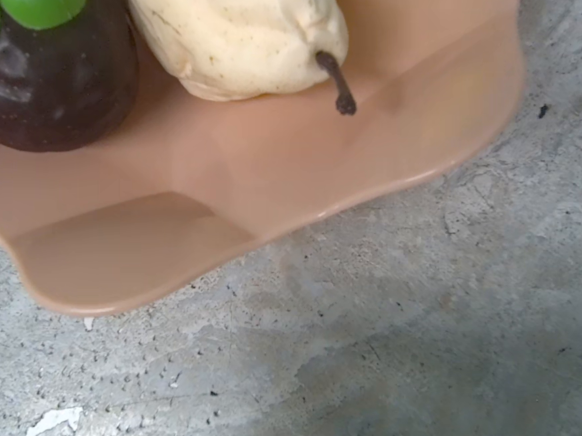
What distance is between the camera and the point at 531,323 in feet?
0.500

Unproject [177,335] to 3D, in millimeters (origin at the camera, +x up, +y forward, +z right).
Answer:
(-41, 167, -42)

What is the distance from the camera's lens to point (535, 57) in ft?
0.555

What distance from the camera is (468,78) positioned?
0.362ft

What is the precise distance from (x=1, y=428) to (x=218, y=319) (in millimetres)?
90

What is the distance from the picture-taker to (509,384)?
15.0 centimetres

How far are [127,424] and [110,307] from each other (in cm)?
8.5

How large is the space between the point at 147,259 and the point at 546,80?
15.3cm

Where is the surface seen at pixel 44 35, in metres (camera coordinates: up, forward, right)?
(0.044, 0.115, -0.064)

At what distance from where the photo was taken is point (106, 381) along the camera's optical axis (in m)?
0.167

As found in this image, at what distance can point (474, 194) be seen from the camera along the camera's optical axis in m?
0.163

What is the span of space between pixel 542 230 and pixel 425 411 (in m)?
0.071

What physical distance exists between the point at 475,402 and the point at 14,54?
167 millimetres

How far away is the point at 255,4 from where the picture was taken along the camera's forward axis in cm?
11.2

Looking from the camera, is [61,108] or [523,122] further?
[523,122]

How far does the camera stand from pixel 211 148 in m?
0.158

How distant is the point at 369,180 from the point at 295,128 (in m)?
0.053

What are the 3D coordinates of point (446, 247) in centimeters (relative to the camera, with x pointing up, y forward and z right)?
(-1.0, 16.1, 5.5)

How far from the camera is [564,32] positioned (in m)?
0.170

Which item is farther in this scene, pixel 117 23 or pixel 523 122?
pixel 523 122

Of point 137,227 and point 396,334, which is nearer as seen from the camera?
point 137,227
